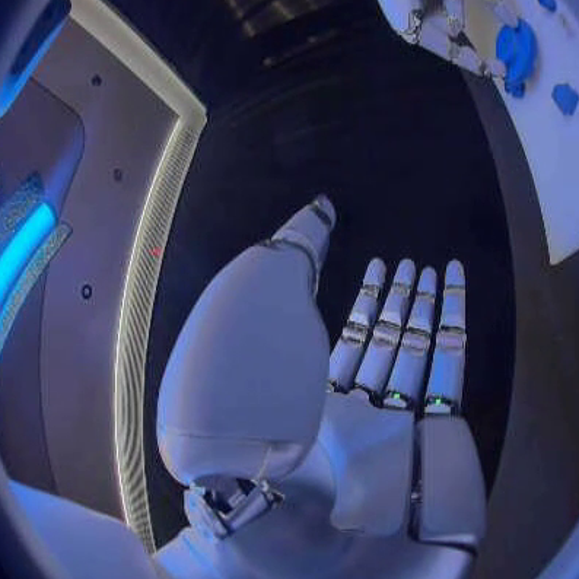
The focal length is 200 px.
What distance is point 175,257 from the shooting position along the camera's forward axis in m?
1.125

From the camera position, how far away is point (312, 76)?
83.0cm

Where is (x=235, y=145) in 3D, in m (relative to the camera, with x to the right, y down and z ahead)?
(-0.336, -0.681, 1.027)

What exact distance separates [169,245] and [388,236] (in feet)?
4.289

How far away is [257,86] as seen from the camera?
3.517ft

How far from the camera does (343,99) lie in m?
0.701

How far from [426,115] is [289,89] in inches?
30.07

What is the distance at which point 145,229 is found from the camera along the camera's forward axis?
1113mm

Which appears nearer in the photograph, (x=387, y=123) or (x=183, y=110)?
(x=387, y=123)

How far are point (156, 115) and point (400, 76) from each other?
152.0 centimetres

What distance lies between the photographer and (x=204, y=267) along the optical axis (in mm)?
947

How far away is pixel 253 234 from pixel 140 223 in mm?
899

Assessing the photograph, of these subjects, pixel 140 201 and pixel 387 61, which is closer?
pixel 387 61

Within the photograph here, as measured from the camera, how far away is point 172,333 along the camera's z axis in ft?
3.331

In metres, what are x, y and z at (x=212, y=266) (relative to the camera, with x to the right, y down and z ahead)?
(-0.377, -0.088, 0.918)

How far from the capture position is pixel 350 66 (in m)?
0.716

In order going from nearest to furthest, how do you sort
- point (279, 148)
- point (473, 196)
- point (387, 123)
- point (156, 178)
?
point (473, 196)
point (387, 123)
point (279, 148)
point (156, 178)

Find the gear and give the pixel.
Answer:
(515, 56)
